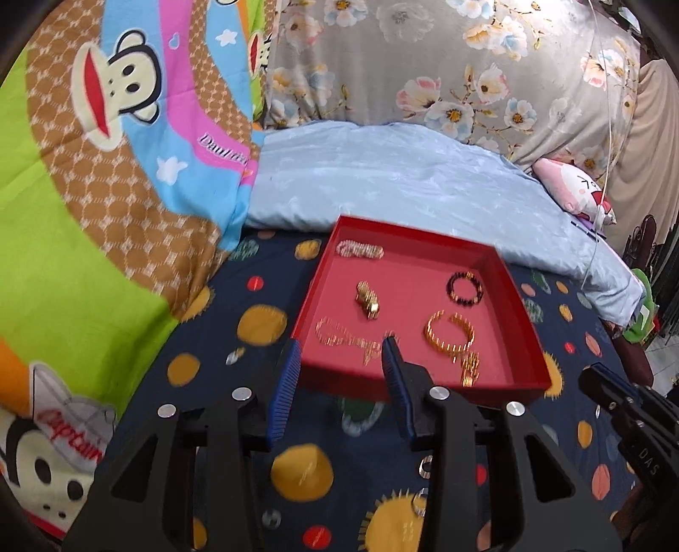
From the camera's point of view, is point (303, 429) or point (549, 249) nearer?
point (303, 429)

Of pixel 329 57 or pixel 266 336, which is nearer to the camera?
pixel 266 336

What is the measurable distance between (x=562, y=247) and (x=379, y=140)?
70.3 centimetres

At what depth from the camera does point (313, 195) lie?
42.2 cm

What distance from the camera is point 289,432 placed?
0.578ft

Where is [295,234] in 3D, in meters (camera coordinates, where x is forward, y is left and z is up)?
(0.398, 0.069, 0.064)

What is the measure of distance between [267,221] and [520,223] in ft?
1.759

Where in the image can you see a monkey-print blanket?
(105,190)

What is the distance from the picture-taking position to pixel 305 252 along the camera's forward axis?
36.3cm

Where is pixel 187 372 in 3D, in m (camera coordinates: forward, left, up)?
(0.203, 0.143, -0.090)

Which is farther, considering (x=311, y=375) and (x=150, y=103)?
(x=150, y=103)

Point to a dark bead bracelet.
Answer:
(466, 288)

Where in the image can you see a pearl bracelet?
(359,249)

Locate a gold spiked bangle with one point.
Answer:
[450, 332]

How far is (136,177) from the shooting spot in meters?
0.242

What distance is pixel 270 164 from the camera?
1.747 feet

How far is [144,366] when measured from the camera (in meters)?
0.193

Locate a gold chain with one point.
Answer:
[347, 337]

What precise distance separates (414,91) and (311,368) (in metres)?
1.096

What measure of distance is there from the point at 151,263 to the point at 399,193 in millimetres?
433

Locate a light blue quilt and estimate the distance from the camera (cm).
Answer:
[403, 178], 56.1 cm

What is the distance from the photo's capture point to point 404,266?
361mm

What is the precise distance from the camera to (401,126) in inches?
37.43
